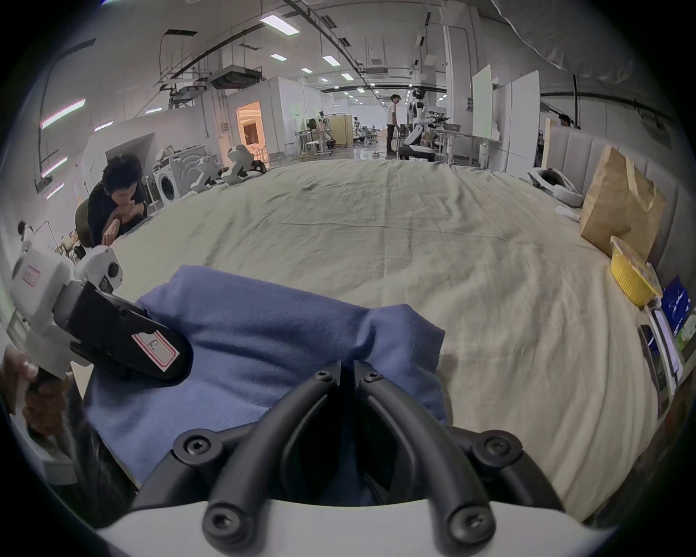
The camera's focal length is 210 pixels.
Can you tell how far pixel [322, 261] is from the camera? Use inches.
9

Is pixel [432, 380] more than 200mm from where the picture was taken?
no

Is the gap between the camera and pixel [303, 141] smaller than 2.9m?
no

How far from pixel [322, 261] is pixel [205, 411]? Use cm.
18

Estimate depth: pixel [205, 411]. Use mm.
102

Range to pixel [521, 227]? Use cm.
29

